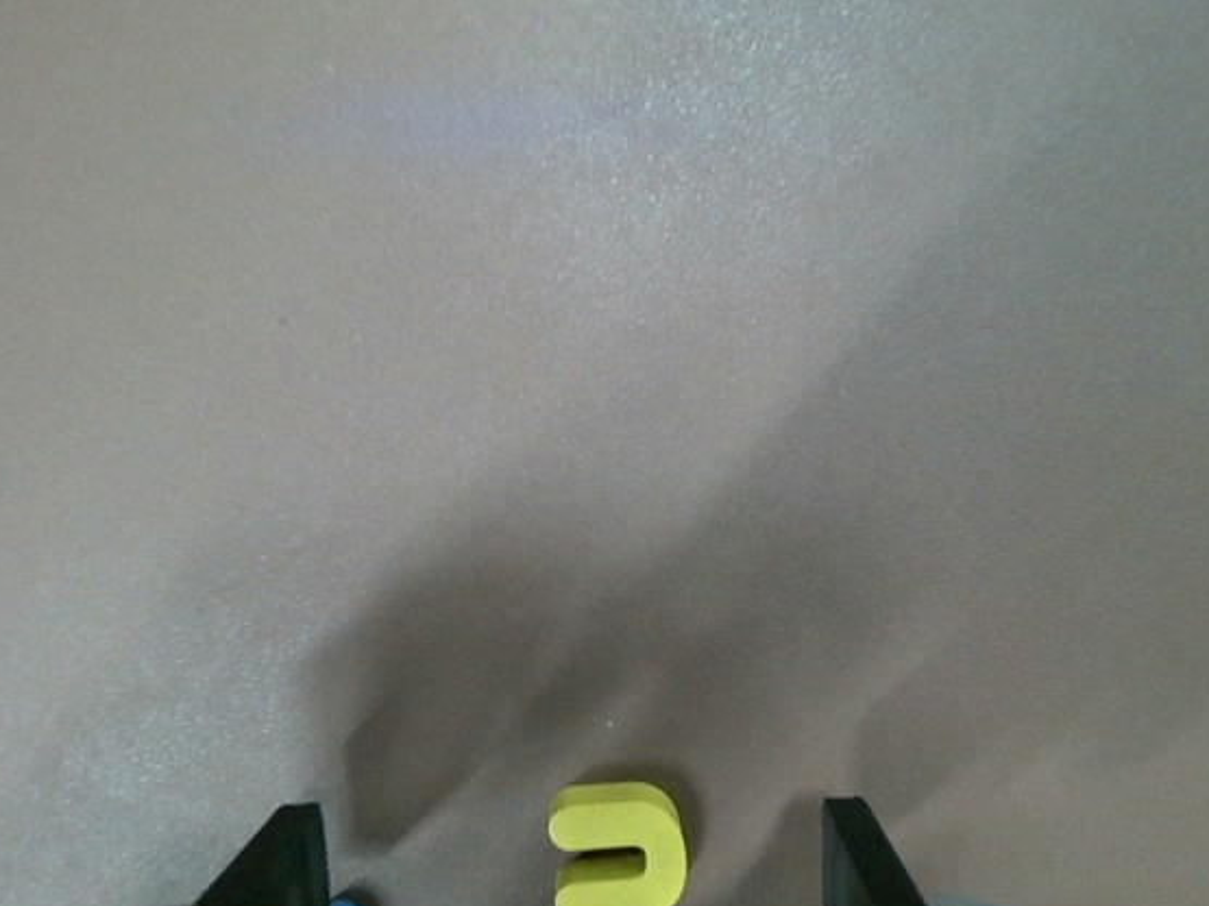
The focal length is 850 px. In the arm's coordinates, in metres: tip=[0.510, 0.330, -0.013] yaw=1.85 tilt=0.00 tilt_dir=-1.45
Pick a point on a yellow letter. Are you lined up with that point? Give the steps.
Yellow letter: pixel (621, 850)
Spot straight below the gripper: (576, 813)
Error right in the image ≈ 0.009 m
Error up in the image ≈ -0.005 m
Image right, in the arm's axes = (cos(yaw), sin(yaw)) = (cos(1.85), sin(1.85)) = (-0.276, 0.961)
Image up, in the arm's axes = (-sin(yaw), cos(yaw)) = (-0.961, -0.276)
Move = error right × image right + error up × image up = 0.009 × (-0.276, 0.961) + (-0.005) × (-0.961, -0.276) = (0.002, 0.010) m
Goal = tip + move = (0.510, 0.330) + (0.002, 0.010) = (0.512, 0.340) m
Length of the move = √(0.002² + 0.010²) = 0.010 m
Lined up (within 0.02 m)? 0.010 < 0.02, so yes
